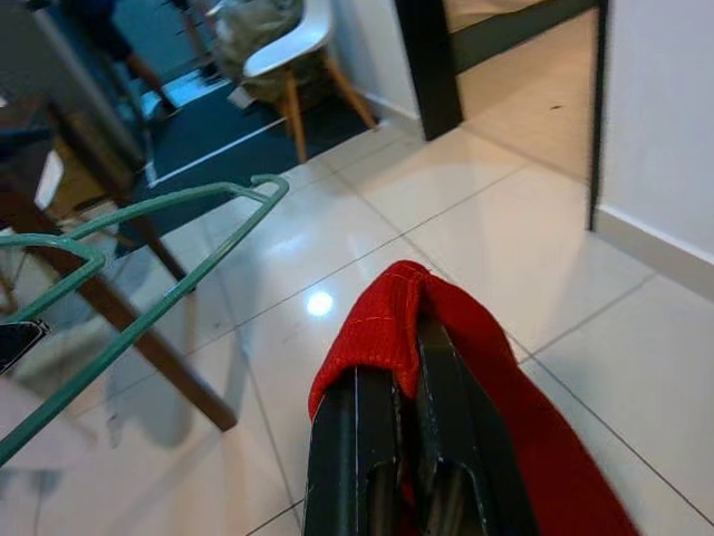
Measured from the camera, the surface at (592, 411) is 87.0 cm away.
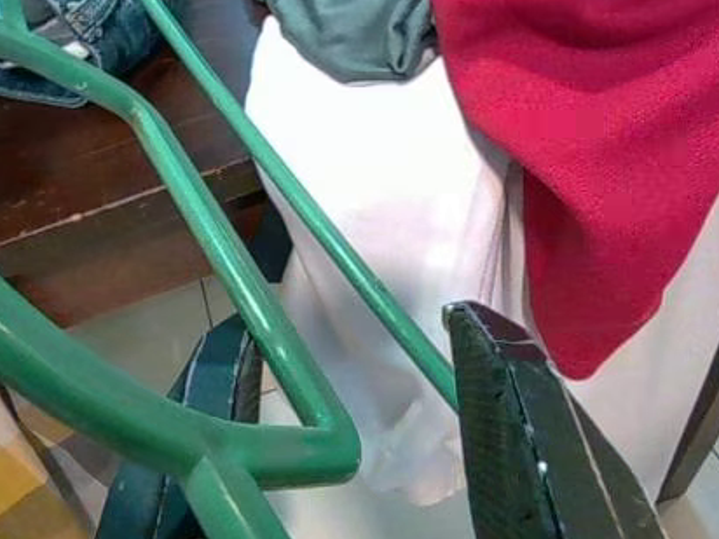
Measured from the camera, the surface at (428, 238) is 30.6 cm away.
